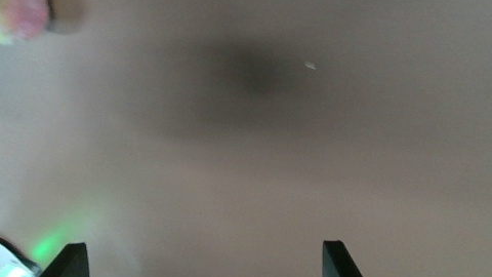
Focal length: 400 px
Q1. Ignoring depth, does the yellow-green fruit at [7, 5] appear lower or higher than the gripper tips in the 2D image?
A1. higher

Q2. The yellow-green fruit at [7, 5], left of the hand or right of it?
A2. left

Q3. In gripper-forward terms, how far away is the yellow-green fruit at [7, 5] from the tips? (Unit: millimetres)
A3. 242

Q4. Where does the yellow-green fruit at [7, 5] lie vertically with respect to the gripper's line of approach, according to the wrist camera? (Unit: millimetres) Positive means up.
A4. +130

